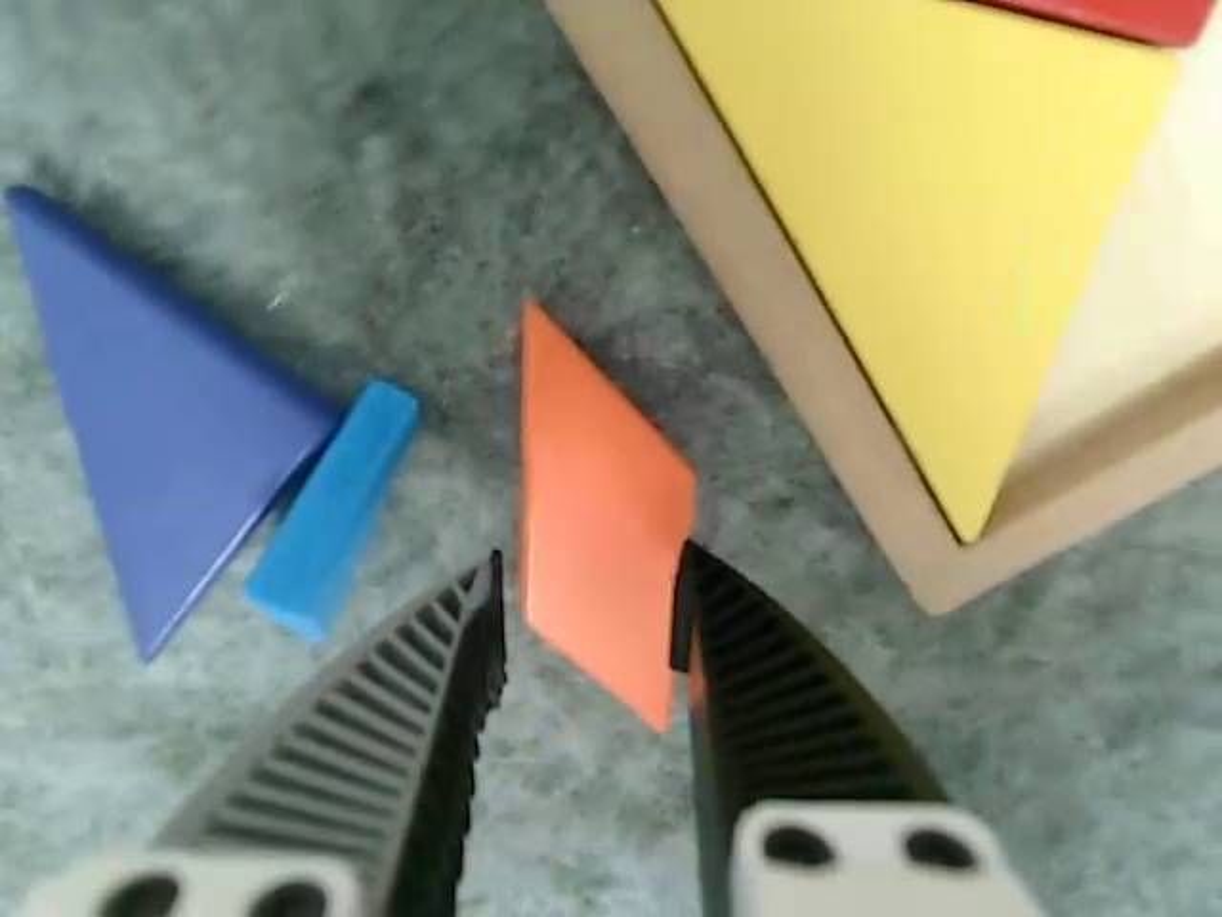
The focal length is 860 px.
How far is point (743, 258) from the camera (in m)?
0.115
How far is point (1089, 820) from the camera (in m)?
0.175
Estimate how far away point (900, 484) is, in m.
0.130
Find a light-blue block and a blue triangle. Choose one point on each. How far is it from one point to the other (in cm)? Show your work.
Light-blue block: at (333, 505), depth ≈ 11.9 cm
Blue triangle: at (153, 411), depth ≈ 11.7 cm
Offset across the image ≈ 2.7 cm
Depth offset = 11.9 − 11.7 = 0.2 cm
Straight-line distance = √(offset across the image² + depth offset²) = √(2.7² + 0.2²) = 2.7 cm
